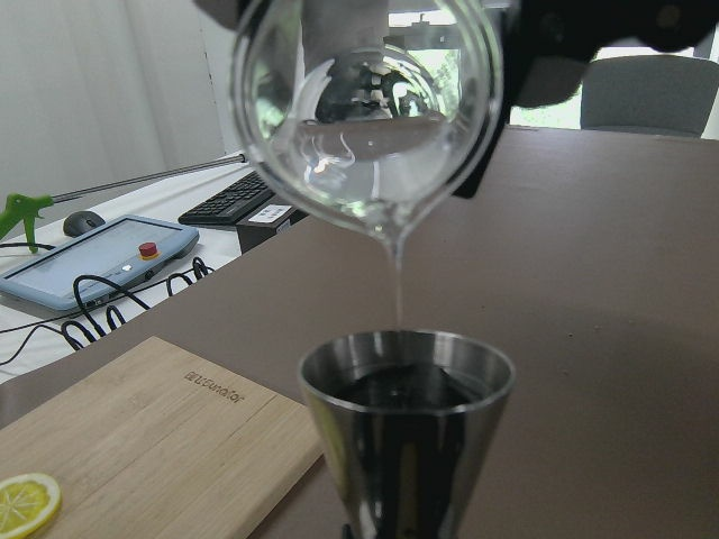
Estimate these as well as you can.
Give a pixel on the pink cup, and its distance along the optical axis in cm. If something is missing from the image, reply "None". None
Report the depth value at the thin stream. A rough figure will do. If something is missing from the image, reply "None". 63 centimeters
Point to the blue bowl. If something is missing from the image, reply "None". None
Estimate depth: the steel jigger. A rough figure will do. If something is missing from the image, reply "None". 10 centimeters
